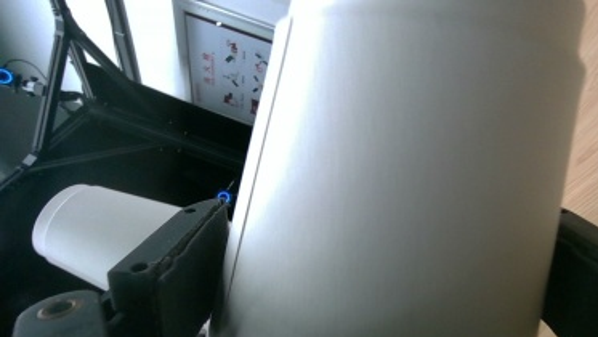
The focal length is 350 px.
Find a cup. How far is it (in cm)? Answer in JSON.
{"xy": [401, 199], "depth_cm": 5.6}
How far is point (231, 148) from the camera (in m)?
1.735
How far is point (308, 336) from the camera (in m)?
0.060
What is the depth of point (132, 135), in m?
1.647
